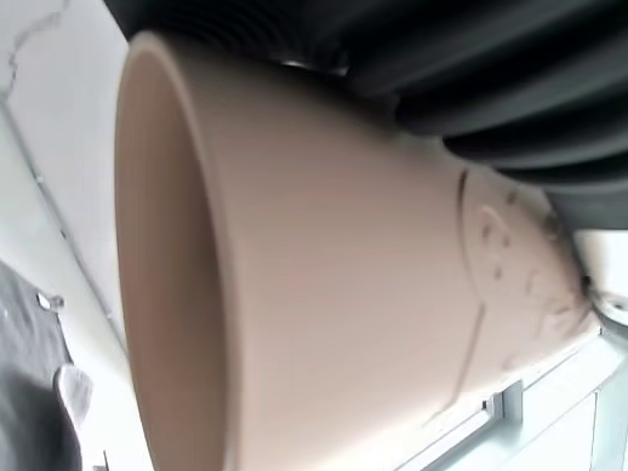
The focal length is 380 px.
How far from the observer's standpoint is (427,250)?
75mm

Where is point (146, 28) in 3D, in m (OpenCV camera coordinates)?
(-0.031, -0.039, 0.072)

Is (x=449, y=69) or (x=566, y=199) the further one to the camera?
(x=566, y=199)

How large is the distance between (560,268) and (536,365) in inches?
1.05

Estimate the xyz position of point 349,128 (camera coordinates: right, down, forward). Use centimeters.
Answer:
(0.7, -2.0, 7.0)

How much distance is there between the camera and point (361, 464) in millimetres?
78

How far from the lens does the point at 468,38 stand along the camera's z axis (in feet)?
0.18

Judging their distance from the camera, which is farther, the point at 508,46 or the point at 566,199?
the point at 566,199

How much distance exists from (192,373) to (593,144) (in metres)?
0.11

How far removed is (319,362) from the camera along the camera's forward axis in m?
0.06

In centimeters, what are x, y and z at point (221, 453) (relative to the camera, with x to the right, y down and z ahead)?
(-2.4, 5.6, 9.6)

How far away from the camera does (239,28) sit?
2.72 inches

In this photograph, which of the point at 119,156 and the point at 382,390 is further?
the point at 119,156

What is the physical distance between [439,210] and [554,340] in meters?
0.06

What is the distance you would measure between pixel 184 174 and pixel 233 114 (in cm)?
5.2

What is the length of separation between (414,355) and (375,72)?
0.176 ft

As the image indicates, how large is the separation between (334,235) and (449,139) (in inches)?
1.27

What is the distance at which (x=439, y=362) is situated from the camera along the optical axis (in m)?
0.08

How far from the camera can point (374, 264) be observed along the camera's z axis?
68 mm

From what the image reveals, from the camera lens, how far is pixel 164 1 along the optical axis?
0.07 metres

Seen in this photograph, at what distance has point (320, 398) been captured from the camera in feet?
0.21

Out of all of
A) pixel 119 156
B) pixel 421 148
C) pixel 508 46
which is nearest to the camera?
pixel 508 46

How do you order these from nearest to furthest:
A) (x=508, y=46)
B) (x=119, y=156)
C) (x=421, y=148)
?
1. (x=508, y=46)
2. (x=421, y=148)
3. (x=119, y=156)
